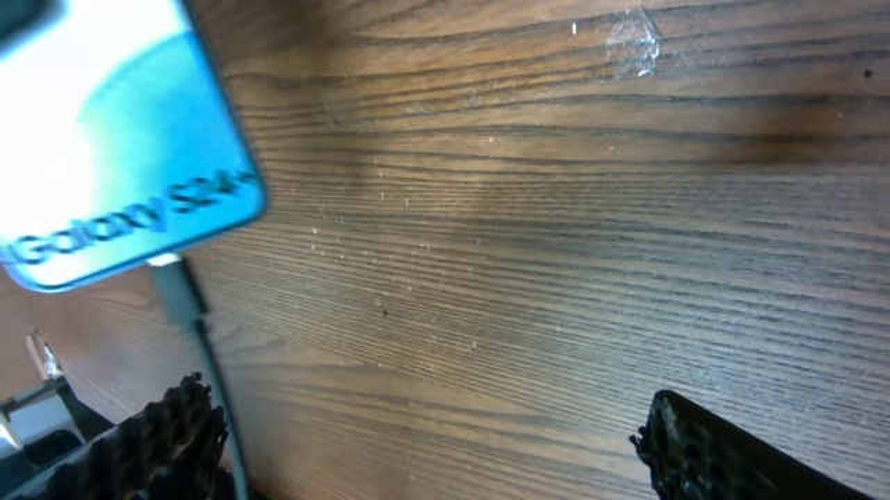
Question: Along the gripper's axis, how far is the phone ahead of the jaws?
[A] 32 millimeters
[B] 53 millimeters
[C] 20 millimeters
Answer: B

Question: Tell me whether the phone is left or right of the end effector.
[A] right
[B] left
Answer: B

